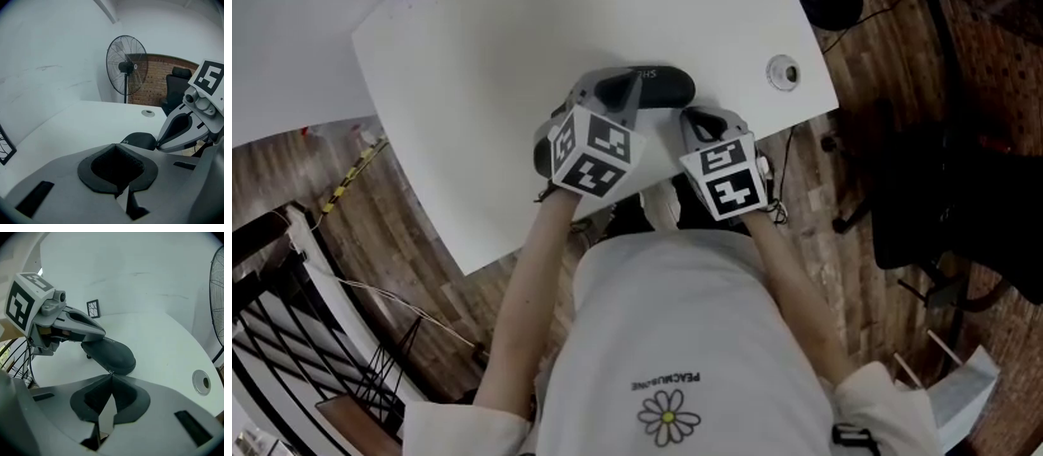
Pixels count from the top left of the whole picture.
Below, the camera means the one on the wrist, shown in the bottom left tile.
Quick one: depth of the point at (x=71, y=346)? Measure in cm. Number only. 26.8
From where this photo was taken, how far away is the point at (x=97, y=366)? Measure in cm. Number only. 16.8
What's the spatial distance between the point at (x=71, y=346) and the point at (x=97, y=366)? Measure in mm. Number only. 180
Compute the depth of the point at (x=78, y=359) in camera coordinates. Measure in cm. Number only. 20.2
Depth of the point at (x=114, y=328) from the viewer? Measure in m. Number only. 0.334
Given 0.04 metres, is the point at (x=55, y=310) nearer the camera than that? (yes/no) no
